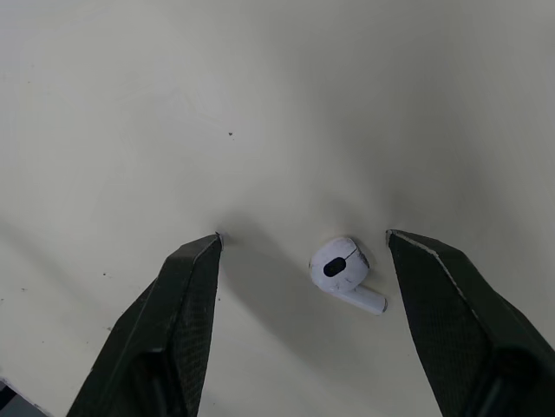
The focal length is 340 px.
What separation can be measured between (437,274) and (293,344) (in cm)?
6.0

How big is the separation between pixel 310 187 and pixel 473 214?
0.162 feet

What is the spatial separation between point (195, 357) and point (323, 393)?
6.9 cm

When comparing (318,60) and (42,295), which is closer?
(318,60)

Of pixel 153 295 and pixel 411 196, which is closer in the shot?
pixel 153 295

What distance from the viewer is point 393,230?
0.101 metres

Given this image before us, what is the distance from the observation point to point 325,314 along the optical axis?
112mm

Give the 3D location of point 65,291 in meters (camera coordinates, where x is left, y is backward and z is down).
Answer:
(0.072, -0.115, 0.027)

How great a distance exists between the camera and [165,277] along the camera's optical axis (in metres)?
0.072

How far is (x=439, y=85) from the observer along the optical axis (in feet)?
0.286

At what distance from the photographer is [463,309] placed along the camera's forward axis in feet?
0.211

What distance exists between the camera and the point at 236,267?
4.23 inches

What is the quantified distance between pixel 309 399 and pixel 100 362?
0.087 m

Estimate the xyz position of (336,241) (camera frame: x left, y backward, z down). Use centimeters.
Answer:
(-1.8, -10.2, 0.9)

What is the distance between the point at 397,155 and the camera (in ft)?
0.308

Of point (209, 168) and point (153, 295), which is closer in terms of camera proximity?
point (153, 295)

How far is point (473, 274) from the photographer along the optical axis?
0.231 feet

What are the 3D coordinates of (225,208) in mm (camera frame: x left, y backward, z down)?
(15, -101, -1)

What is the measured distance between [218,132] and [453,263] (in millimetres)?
67

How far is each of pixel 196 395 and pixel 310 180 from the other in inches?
2.39

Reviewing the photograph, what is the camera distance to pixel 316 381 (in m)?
0.120
